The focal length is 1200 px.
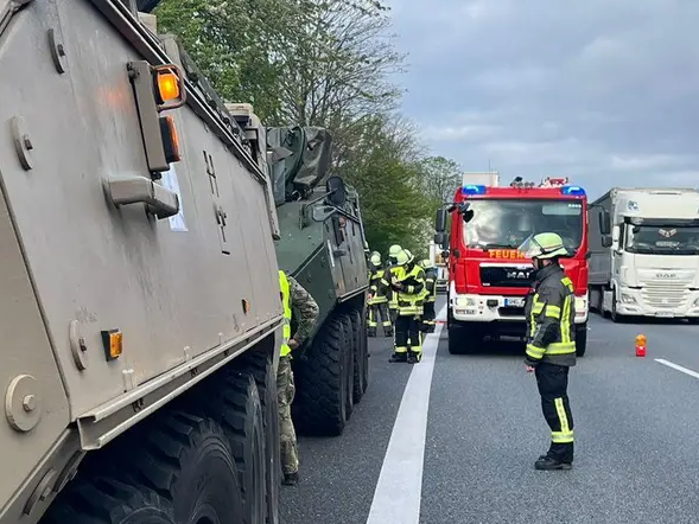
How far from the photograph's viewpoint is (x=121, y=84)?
3.18 meters

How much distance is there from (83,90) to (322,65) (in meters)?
27.9

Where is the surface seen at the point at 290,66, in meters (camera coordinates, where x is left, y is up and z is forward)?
(1.21, 3.97, 24.23)

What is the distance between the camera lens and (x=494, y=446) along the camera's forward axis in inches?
406

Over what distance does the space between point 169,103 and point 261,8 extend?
14.7m

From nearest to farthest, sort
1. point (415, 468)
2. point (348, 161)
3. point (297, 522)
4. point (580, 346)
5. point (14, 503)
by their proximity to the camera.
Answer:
point (14, 503) < point (297, 522) < point (415, 468) < point (580, 346) < point (348, 161)

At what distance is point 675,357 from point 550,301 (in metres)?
10.6

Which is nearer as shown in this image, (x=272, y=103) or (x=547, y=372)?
(x=547, y=372)

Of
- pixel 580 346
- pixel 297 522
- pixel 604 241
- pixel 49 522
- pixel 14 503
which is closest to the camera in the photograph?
pixel 14 503

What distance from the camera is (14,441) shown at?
6.81ft

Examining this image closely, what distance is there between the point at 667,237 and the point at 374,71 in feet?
41.0

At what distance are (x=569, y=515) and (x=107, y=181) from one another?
554cm

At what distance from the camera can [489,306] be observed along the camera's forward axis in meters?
20.0

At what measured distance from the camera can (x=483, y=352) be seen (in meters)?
20.8

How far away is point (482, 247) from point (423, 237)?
133 feet

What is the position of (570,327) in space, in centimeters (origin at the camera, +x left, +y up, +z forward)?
(-172, -51, 951)

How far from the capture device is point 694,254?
30745 mm

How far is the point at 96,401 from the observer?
7.87ft

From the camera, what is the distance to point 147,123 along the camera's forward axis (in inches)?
130

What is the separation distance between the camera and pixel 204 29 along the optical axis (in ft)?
53.2

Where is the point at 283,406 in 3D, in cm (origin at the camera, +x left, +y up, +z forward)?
(44, -94, 794)

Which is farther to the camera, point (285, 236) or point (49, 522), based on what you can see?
point (285, 236)

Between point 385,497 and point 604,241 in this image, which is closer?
point 385,497
